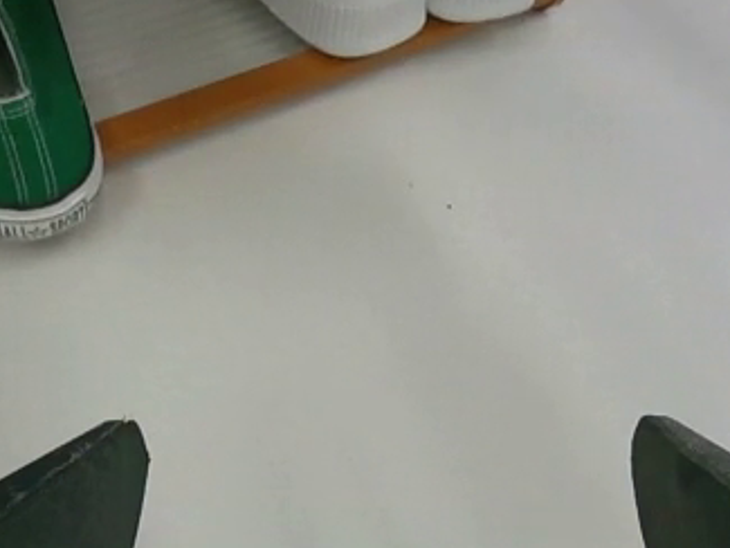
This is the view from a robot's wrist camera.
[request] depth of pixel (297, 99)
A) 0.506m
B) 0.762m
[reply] A) 0.506m
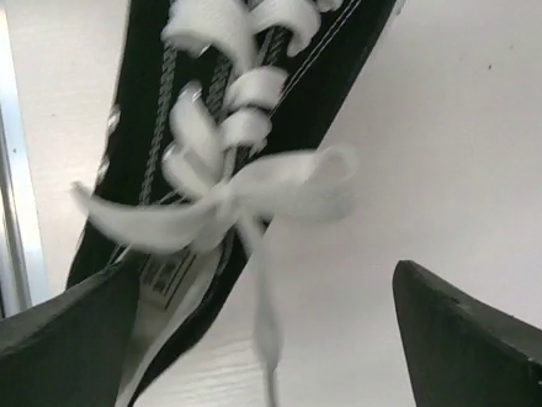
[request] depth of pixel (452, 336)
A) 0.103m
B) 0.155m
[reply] A) 0.103m
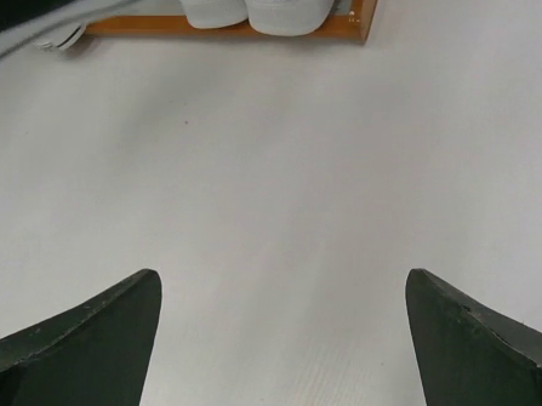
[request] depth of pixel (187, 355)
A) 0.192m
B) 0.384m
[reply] B) 0.384m
